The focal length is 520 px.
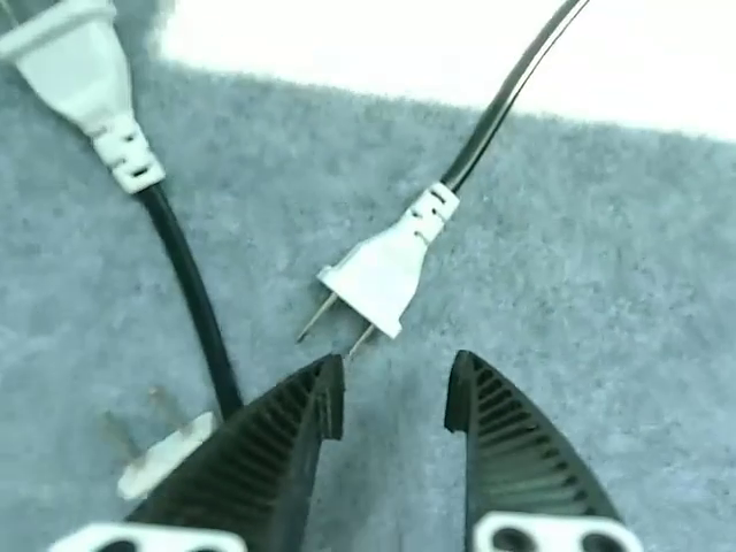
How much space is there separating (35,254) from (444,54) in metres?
0.119

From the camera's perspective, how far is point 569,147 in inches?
6.00

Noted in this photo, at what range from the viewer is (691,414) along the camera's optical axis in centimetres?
17.1

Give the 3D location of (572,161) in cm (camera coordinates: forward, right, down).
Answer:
(15.3, 5.6, -3.4)

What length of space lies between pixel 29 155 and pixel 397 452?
0.415 ft

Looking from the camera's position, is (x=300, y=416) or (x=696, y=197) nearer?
(x=300, y=416)

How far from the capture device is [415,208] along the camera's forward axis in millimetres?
139

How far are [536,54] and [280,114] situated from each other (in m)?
0.073

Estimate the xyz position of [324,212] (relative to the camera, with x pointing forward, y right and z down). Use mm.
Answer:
(143, -16, -18)

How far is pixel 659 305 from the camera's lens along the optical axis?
0.164m

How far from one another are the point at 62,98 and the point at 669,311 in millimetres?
179

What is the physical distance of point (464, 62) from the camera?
144 millimetres

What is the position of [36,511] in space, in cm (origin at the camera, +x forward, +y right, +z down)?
(14.0, -9.4, 6.4)

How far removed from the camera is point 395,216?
0.481ft

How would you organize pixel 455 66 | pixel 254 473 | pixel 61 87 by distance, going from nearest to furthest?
pixel 254 473 → pixel 61 87 → pixel 455 66

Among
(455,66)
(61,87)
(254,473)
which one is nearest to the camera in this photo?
(254,473)

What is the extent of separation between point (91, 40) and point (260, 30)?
0.130 feet

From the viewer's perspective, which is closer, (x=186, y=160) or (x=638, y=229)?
(x=186, y=160)

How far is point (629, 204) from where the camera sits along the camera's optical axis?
0.518ft

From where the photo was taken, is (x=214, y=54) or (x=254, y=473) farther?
(x=214, y=54)

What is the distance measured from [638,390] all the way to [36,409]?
176 millimetres

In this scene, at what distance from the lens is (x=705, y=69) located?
0.156m

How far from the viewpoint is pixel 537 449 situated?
9.4 cm
